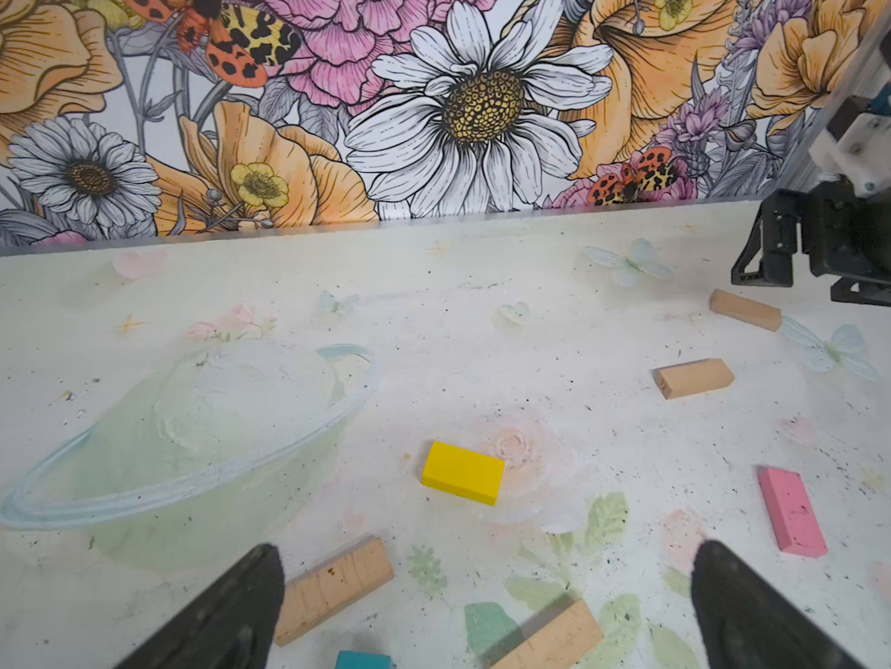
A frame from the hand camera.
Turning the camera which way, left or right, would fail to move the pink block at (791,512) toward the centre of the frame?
left

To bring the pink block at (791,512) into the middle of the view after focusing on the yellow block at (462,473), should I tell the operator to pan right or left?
right

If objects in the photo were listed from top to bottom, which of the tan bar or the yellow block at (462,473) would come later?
the tan bar

